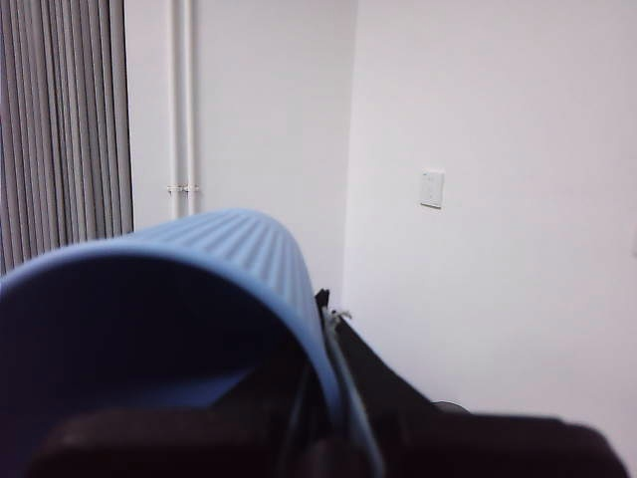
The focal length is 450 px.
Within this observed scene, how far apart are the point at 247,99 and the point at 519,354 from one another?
0.923 meters

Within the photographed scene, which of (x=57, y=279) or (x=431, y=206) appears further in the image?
(x=431, y=206)

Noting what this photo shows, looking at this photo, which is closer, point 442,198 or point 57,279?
point 57,279

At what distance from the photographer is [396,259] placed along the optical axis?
1.273 metres

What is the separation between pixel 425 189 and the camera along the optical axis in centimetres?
113.7

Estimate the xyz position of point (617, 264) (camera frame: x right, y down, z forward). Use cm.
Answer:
(48.6, 4.5, 75.3)

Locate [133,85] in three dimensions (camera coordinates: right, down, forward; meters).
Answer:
(-0.504, -0.399, 1.181)

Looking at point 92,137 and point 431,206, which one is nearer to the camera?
point 431,206

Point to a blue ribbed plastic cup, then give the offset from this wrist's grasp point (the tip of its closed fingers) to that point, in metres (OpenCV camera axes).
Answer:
[234,254], offset (-0.022, -0.026, -0.021)

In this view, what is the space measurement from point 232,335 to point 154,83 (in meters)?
1.142

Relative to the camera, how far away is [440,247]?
1.118m

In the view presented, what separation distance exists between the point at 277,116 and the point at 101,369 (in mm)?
1197

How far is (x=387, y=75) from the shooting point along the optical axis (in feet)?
3.966

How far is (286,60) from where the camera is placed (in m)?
1.233

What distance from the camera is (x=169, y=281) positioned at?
0.174m

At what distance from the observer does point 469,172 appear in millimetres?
1013

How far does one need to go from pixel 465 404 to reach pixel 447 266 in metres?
0.345

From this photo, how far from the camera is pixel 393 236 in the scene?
1274mm
